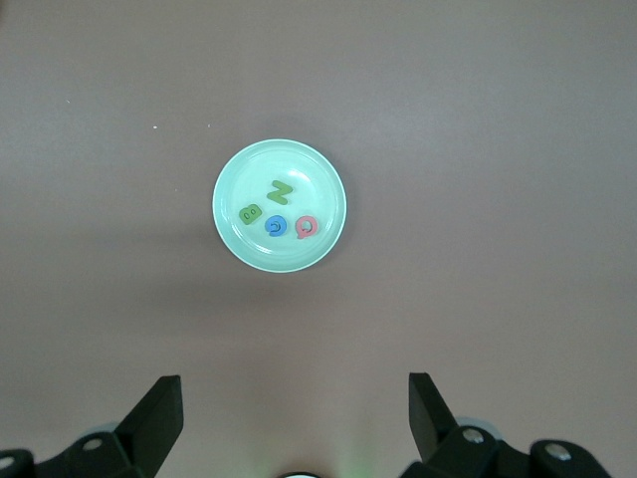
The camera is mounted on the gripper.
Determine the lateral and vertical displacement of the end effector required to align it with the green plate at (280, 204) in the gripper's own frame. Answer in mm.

Left 47 mm, then up 65 mm.

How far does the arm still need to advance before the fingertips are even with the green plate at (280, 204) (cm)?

43.8 cm.

